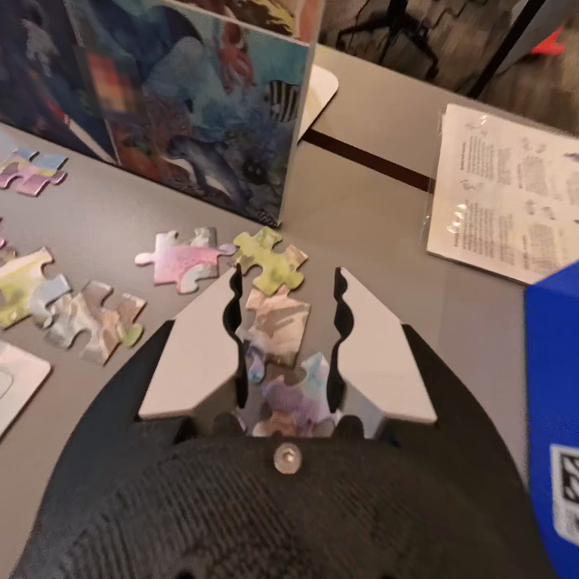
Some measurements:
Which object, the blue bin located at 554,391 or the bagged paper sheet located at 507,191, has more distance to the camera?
The bagged paper sheet is deeper.
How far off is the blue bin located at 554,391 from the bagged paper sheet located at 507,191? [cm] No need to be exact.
Approximately 19 centimeters.
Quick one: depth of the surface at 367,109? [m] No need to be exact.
The depth is 0.28 meters.
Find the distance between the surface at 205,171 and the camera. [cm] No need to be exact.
It's about 19 centimeters away.
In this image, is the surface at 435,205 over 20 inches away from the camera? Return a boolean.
false
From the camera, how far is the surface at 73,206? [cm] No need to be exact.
Roughly 20 centimeters from the viewpoint.
